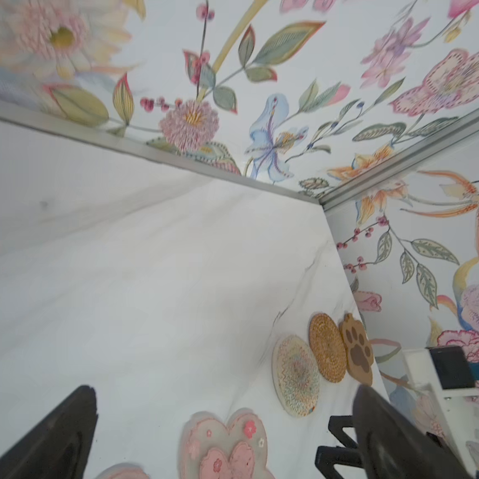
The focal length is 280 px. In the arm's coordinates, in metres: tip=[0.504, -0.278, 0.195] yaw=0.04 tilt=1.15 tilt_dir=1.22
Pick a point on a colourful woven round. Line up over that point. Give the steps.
Colourful woven round: at (297, 377)
Going straight down, the gripper lands at: (63, 415)
Offset right in the image ≈ 0.297 m
Offset up in the image ≈ 0.045 m
Image right, in the arm's axes = (cos(yaw), sin(yaw)) = (cos(0.04), sin(0.04)) = (0.999, 0.040)
Image up, in the arm's axes = (-sin(yaw), cos(yaw)) = (-0.040, 0.999)
Move = offset right × image right + offset up × image up = 0.297 × (0.999, 0.040) + 0.045 × (-0.040, 0.999) = (0.295, 0.057) m
Goal = tip + move = (0.504, -0.278) + (0.295, 0.057) = (0.799, -0.221) m
Length of the move = √(0.295² + 0.057²) = 0.300 m
Lined up before the move (within 0.02 m)? 0.300 ≥ 0.02, so no
